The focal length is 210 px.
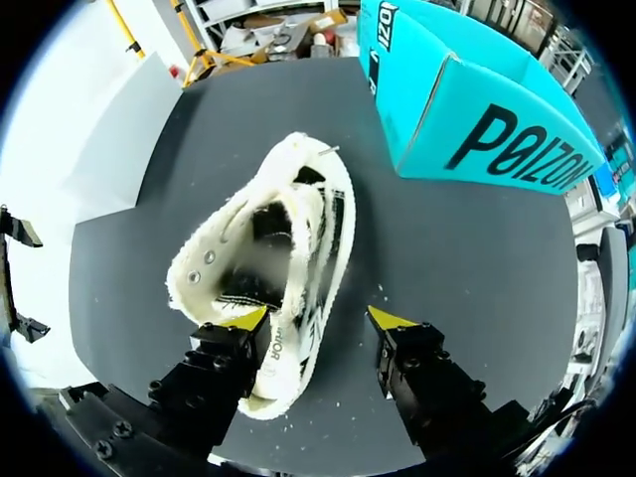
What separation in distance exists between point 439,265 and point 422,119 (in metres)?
0.14

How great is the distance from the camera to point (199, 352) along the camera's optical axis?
6.4cm

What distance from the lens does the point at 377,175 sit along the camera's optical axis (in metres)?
0.22

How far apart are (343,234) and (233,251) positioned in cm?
8.9

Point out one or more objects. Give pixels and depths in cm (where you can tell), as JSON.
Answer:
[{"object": "shoe", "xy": [282, 248]}, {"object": "teal shoebox", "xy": [467, 100], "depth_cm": 10.0}]

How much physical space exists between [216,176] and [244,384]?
0.802ft

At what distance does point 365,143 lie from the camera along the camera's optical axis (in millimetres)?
234

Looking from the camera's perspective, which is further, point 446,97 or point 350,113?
point 350,113

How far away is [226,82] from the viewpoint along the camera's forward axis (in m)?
0.30

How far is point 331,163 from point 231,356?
6.13 inches

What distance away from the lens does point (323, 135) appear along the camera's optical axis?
0.24m

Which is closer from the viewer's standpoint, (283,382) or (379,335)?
(379,335)

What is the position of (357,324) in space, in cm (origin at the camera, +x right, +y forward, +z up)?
(3.5, 18.4, -8.3)

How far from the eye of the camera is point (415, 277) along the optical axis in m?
0.19

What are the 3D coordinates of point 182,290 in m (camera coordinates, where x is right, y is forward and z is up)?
(-0.088, 0.111, -0.035)

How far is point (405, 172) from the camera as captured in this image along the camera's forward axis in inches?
8.22

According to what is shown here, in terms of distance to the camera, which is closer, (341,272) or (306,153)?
(306,153)

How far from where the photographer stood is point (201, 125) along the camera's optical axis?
0.888 feet
